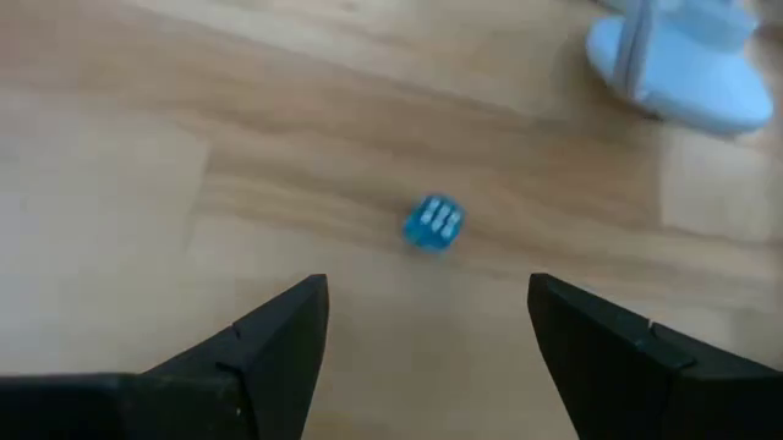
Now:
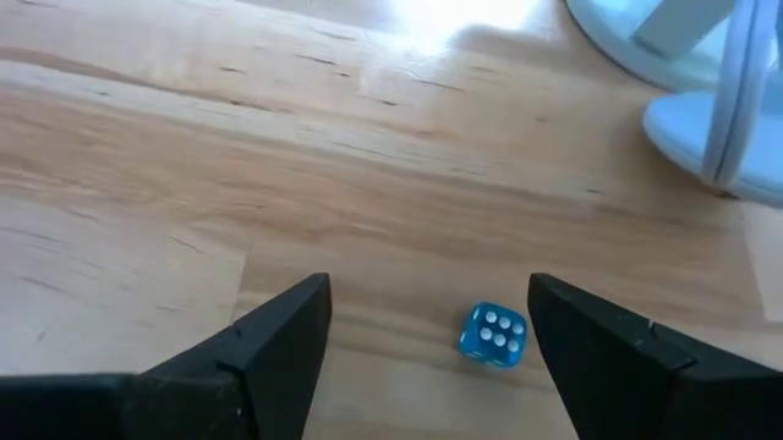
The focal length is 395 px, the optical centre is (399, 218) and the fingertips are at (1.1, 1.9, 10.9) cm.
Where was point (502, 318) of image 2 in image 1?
[443, 207]
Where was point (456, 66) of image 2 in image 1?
out of view
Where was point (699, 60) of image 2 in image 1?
out of view
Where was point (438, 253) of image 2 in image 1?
[389, 152]
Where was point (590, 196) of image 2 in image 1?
[529, 109]
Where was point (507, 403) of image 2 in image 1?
[439, 277]
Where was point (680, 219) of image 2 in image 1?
[608, 135]
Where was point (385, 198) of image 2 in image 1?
[343, 100]
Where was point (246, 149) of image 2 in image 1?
[209, 43]
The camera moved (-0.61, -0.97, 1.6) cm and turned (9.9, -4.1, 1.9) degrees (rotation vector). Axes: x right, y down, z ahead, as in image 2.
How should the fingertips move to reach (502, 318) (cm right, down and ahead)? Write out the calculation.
In image 1: (443, 207)
Lens distortion: small
Corrected for the turn = (443, 207) rotated by (-9.9, 4.1, -1.9) degrees = (473, 274)
Parallax in y = 274 - 318 = -44 px
Pixels from centre = 274 - 218 = 56 px
Depth = (focal length * move down - pixels from centre * move ahead) / parallax = (395 * (-0.97) - 56 * 1.6) / (-44) = (-383.15 - 89.6) / (-44) = -472.75 / (-44) = 10.7 cm
Right of the camera = (x - centre x) * depth / focal length = (502 - 399) * 10.7 / 395 = 2.8 cm
Down from the camera = (y - centre y) * depth / focal length = (318 - 218) * 10.7 / 395 = 2.7 cm
Offset = (right, down, depth) - fingertips = (2.8, 2.7, 10.7) - (1.1, 1.9, 10.9) = (1.7, 0.8, -0.2) cm
If I closed now, would that point be between the fingertips? yes
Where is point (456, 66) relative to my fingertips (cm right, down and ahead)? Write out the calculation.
In image 1: out of view, so can't triangulate
Estimated depth ~ 14.8 cm
Right of the camera = (x - centre x) * depth / focal length = (456 - 399) * 14.8 / 395 = 2.1 cm
Down from the camera = (y - centre y) * depth / focal length = (66 - 218) * 14.8 / 395 = -5.7 cm
Offset = (right, down, depth) - fingertips = (2.1, -5.7, 14.8) - (1.1, 1.9, 10.9) = (1.0, -7.6, 3.9) cm
If I closed now, would that point be between the fingertips? no
